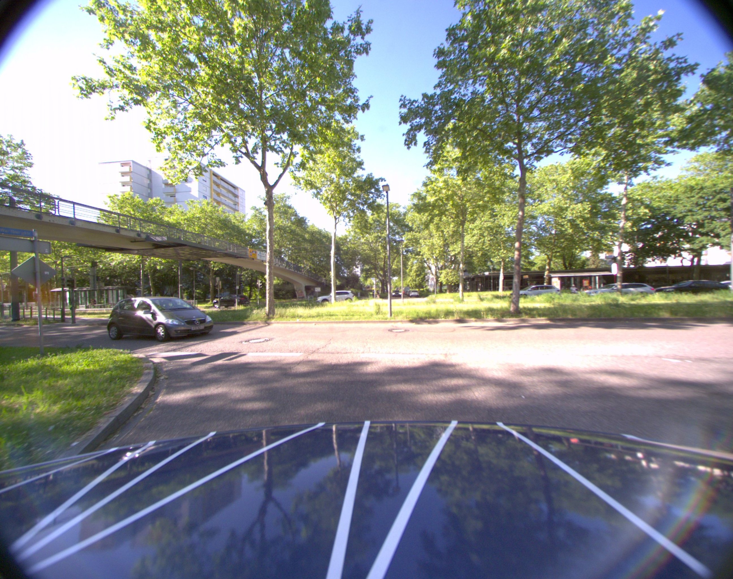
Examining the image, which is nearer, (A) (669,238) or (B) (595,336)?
(B) (595,336)

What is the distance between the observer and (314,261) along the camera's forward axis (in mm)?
60455

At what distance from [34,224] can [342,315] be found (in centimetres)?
1525

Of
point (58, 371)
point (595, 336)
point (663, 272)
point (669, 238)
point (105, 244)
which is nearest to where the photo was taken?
point (58, 371)

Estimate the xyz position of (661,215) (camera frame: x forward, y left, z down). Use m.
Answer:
(34.04, -38.87, -10.20)

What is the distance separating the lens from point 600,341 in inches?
288

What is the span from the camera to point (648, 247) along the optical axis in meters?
34.3

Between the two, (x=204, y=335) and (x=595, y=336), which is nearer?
(x=595, y=336)

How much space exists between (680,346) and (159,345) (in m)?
15.2

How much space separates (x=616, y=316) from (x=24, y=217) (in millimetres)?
25611

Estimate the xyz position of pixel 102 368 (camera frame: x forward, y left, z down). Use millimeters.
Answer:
(5585, 5765, 1651)

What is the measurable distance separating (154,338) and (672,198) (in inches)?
2183

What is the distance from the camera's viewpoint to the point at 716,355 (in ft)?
18.8

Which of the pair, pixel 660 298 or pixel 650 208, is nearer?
pixel 660 298

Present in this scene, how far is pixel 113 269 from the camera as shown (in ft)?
158

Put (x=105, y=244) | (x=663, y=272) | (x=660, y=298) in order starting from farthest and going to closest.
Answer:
(x=663, y=272) > (x=660, y=298) > (x=105, y=244)

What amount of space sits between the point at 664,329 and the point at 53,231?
2720 cm

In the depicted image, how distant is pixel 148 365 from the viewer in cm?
638

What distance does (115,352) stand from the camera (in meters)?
8.25

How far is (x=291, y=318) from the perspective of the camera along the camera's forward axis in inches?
542

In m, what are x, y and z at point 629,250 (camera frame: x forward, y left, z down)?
(38.34, -39.04, -6.25)

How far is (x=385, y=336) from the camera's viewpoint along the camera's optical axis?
29.8 feet

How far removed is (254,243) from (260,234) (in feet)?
11.2
